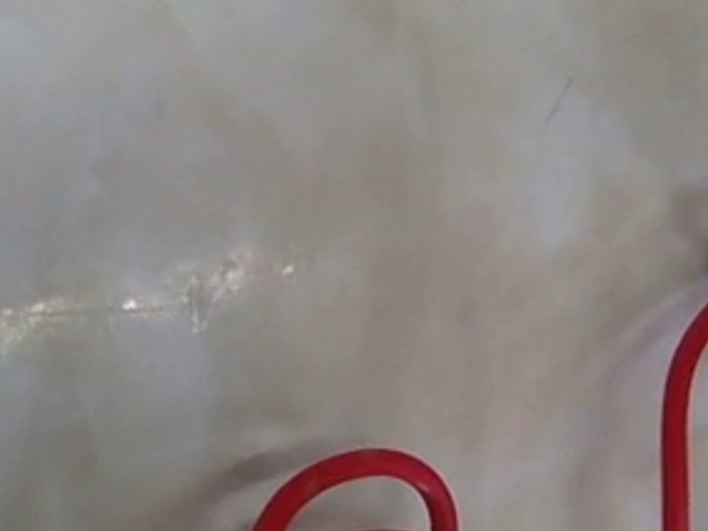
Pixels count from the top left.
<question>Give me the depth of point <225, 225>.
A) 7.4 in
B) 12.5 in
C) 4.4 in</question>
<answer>C)</answer>
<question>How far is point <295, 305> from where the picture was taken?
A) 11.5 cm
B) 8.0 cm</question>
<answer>A)</answer>
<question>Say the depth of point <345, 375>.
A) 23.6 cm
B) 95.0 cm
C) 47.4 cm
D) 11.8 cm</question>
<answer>D)</answer>
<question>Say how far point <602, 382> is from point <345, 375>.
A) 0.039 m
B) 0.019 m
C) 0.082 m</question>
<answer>A)</answer>
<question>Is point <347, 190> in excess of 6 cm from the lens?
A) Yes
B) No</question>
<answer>A)</answer>
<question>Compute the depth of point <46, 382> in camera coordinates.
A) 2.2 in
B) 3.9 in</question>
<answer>B)</answer>
